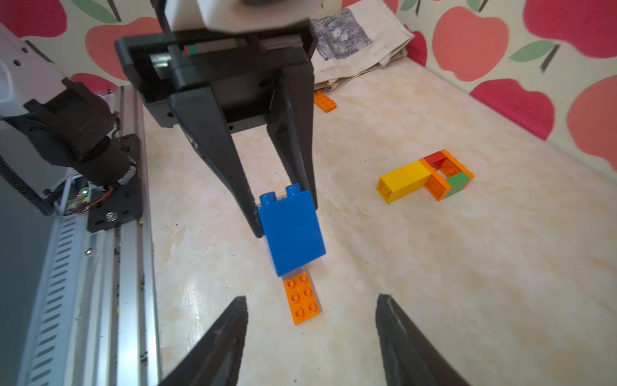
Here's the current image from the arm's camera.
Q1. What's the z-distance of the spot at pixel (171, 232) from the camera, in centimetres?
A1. 33 cm

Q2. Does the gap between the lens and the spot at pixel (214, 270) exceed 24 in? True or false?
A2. false

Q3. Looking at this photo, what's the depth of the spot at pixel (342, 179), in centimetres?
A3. 38 cm

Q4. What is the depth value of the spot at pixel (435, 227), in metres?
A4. 0.33 m

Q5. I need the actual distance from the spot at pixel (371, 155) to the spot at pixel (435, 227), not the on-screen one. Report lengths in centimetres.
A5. 16 cm

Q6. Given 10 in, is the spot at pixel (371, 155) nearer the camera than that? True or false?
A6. false

